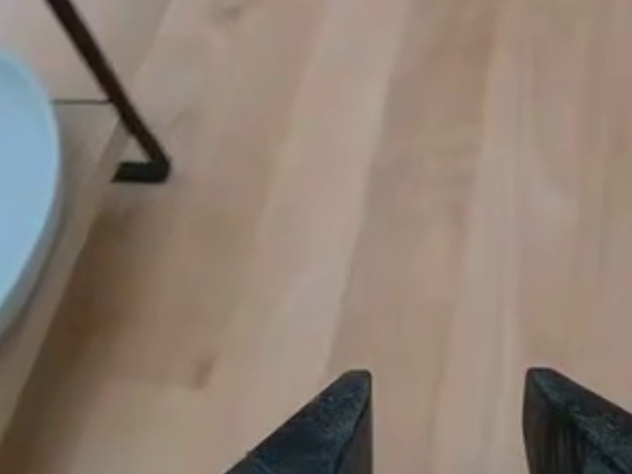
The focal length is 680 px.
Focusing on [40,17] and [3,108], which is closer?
[3,108]

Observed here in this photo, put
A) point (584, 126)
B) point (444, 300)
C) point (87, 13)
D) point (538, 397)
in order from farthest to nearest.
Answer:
point (87, 13) → point (584, 126) → point (444, 300) → point (538, 397)

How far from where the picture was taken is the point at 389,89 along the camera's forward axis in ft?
1.094

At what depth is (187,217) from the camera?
319 millimetres

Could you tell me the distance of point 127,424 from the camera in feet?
0.885

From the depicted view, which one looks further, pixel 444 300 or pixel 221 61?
pixel 221 61

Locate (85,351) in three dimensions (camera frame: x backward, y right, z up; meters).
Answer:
(-0.293, -0.096, -0.048)

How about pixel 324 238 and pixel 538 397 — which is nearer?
pixel 538 397

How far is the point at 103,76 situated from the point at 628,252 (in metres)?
0.221

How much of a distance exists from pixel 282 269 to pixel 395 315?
0.055m

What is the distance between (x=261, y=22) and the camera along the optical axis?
0.380 m

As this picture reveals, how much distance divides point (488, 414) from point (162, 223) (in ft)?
0.559

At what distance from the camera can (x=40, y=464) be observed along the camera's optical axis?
26.9 cm

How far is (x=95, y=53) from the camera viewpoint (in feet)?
0.922

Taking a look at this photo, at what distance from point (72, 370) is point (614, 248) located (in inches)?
8.90

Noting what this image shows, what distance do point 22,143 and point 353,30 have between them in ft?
0.574

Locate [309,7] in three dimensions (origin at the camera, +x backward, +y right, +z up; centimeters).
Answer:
(-37.8, -0.2, 12.3)

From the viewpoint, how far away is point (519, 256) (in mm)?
268

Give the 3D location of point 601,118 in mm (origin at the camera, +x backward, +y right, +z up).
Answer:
(-295, 127, 53)

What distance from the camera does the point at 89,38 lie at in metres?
0.276

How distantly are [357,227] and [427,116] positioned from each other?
0.218 ft

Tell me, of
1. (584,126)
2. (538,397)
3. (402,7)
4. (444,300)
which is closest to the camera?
(538,397)

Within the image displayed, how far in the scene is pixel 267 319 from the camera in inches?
11.03
